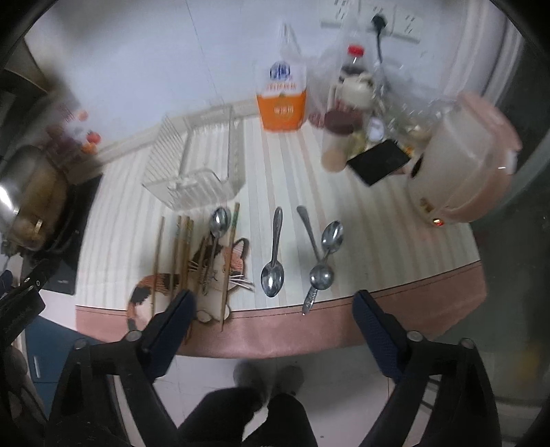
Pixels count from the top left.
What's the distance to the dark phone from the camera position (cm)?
40.6 centimetres.
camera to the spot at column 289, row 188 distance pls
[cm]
40.9 centimetres.
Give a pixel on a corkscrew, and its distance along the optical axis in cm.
I'd need a view that shows the corkscrew, and this one doesn't.
